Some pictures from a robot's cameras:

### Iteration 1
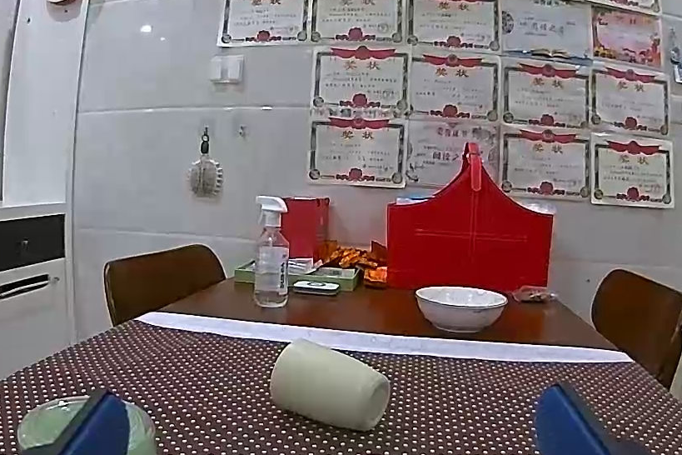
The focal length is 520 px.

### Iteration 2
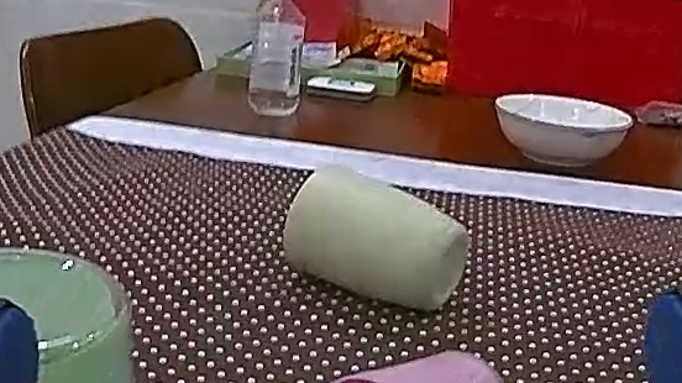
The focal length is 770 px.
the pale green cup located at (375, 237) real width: 3 inches
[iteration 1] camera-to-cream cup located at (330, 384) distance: 19 inches
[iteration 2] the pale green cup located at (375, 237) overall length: 5 inches
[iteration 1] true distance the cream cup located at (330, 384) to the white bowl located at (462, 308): 17 inches
